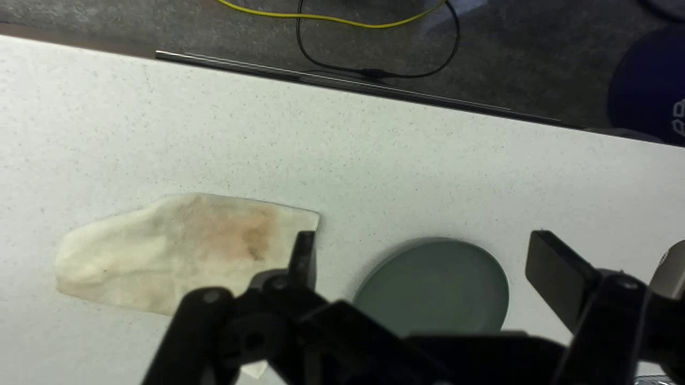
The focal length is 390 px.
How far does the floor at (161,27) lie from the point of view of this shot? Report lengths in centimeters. 118.1 centimeters
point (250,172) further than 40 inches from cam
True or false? false
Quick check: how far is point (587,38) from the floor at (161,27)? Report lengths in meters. 1.525 meters
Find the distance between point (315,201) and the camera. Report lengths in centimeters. 51.2 centimeters
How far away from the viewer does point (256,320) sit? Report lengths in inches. 4.4 inches
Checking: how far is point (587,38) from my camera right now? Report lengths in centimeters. 150.8 centimeters
